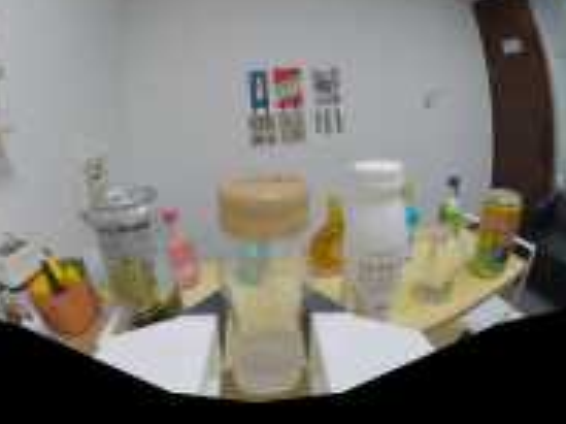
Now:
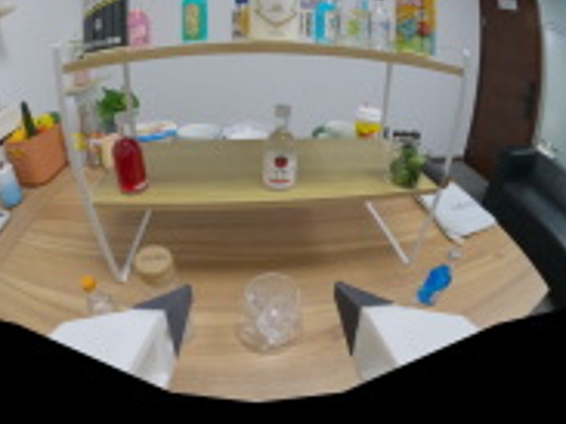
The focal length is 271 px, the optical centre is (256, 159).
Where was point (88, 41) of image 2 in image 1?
hidden
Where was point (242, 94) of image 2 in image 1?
hidden
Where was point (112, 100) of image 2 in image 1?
hidden
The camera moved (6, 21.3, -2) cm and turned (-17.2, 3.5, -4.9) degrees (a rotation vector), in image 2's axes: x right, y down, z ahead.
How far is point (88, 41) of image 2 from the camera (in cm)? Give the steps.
Same point in image 1: hidden, so can't triangulate
Depth ≈ 22.3 cm
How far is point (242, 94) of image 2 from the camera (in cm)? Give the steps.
Same point in image 1: hidden, so can't triangulate
Depth ≈ 208.8 cm
